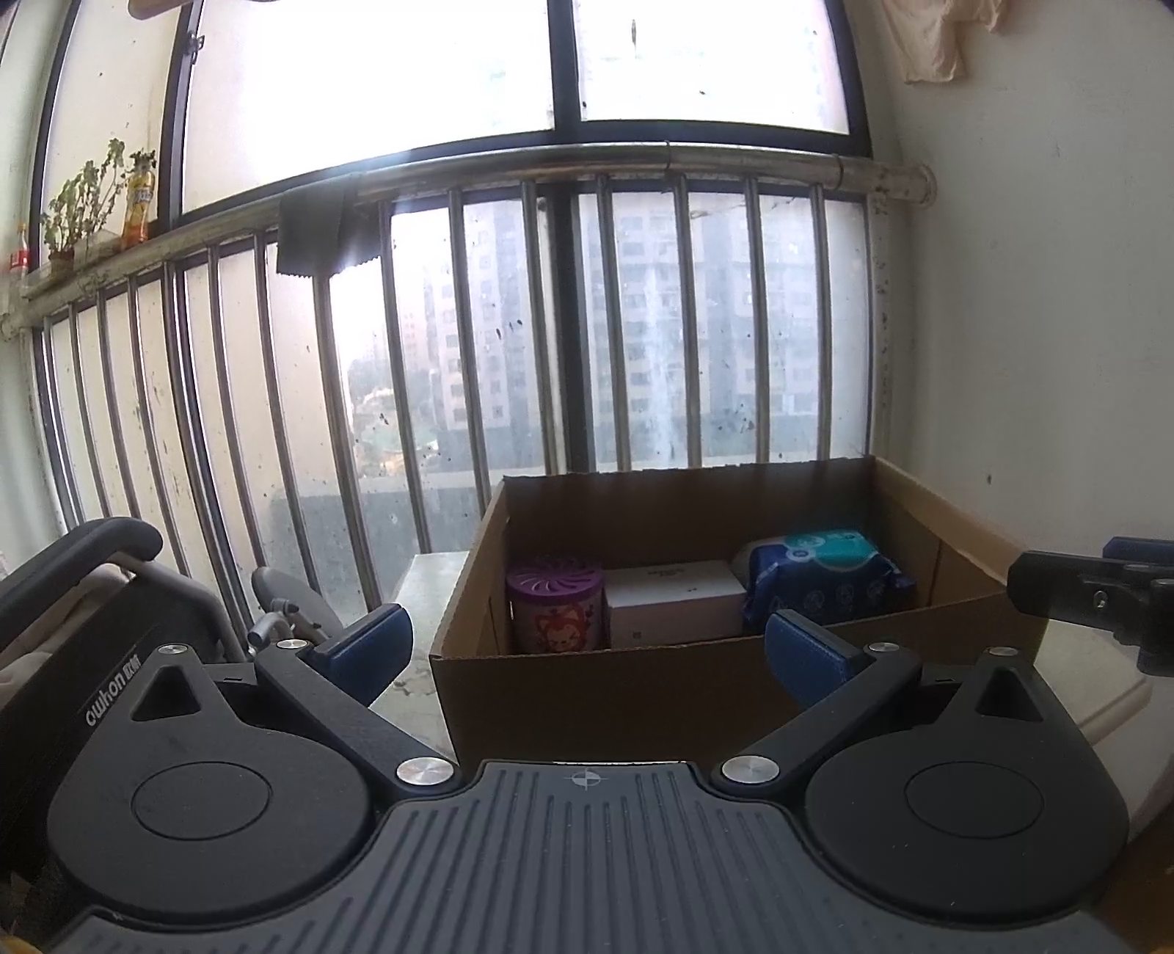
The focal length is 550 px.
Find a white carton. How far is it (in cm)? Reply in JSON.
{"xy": [672, 599], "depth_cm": 33.1}
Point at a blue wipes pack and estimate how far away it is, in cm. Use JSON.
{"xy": [822, 580], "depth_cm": 31.6}
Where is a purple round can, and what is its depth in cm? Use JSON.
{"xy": [558, 606], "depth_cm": 32.2}
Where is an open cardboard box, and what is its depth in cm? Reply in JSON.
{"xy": [624, 698], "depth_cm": 18.1}
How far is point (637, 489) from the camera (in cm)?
36.3
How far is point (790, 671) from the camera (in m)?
0.114
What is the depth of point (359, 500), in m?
0.834
